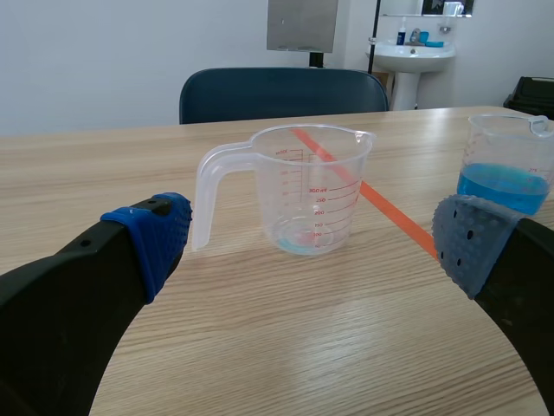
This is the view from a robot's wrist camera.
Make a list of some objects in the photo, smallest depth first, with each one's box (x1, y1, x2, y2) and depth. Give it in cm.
1. clear plastic measuring cup: [192, 125, 375, 255], 22.8 cm
2. clear plastic measuring cup: [458, 114, 554, 215], 29.9 cm
3. blue liquid: [457, 164, 549, 215], 30.8 cm
4. orange tape strip: [292, 128, 438, 260], 31.8 cm
5. dark blue chair: [180, 68, 389, 124], 66.5 cm
6. grey metal panel: [267, 0, 338, 53], 143.3 cm
7. white pedestal sink: [375, 42, 455, 110], 202.3 cm
8. metal faucet: [404, 28, 425, 46], 207.9 cm

